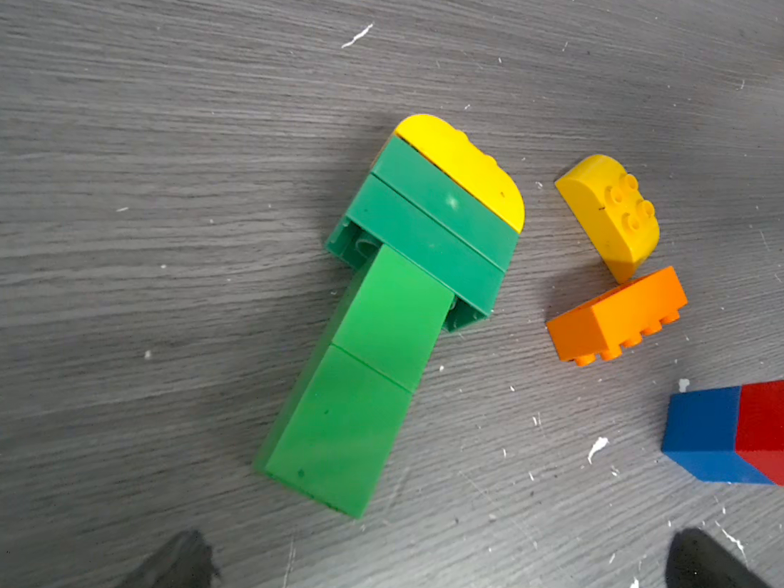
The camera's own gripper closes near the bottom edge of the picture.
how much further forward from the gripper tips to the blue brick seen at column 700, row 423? approx. 11.6 cm
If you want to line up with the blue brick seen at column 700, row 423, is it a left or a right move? right
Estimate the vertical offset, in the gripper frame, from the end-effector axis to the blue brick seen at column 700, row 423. 7.0 cm down
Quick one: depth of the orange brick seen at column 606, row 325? approx. 20.3 cm
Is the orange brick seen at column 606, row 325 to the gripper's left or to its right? right
